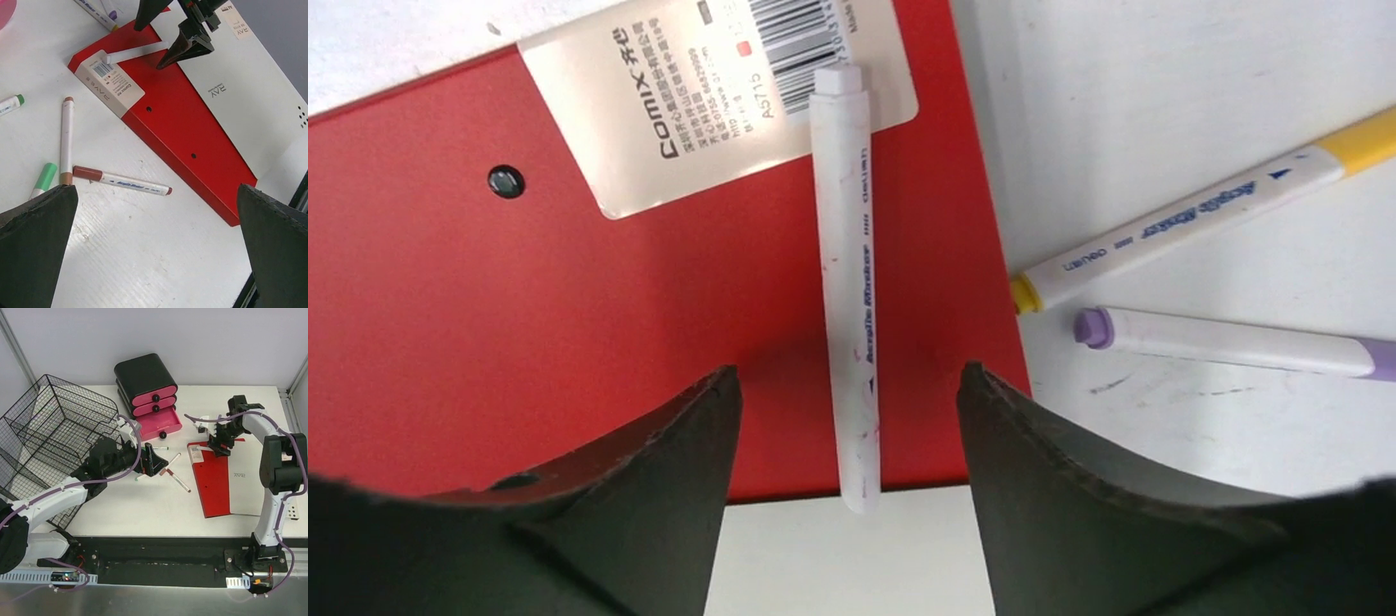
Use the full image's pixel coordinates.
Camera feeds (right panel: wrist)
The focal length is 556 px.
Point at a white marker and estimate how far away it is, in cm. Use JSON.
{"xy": [846, 257], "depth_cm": 13.6}
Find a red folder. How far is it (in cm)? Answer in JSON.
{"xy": [565, 320], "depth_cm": 14.6}
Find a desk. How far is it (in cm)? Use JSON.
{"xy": [1207, 424], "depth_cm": 18.7}
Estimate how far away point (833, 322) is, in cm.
14.5
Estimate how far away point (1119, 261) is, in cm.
15.4
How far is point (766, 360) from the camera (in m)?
0.154
